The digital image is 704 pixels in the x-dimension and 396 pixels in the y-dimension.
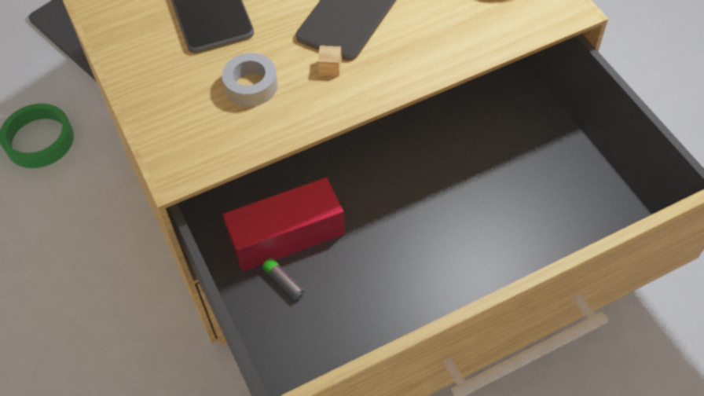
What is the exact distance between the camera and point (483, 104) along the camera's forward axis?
3.337 feet

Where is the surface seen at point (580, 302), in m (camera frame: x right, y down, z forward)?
(0.209, 0.095, 0.797)

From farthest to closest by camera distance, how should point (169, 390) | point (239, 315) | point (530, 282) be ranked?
point (169, 390) → point (239, 315) → point (530, 282)

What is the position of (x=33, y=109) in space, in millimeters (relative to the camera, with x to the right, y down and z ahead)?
(-440, -122, 1205)

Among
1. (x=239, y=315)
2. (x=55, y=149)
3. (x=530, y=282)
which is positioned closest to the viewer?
(x=530, y=282)

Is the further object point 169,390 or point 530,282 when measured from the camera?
point 169,390

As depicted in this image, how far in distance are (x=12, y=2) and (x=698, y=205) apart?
3.488ft

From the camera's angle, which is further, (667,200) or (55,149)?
(55,149)

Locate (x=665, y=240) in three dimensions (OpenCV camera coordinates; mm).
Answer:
(289, 39, 803)

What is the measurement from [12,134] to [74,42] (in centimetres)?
17.5

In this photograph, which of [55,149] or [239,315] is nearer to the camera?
[239,315]

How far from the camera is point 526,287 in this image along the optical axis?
2.409 feet

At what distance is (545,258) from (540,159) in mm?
126

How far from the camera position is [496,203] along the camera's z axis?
0.942 m

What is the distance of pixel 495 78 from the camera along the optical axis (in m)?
1.039

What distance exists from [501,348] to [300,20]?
387mm

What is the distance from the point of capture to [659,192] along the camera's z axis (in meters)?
0.898

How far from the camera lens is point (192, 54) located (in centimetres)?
88.0

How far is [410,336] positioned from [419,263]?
0.650 ft

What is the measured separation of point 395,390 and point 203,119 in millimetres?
311

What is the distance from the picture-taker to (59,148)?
3.846ft

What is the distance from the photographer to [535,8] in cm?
90.1

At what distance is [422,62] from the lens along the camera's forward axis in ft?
2.838
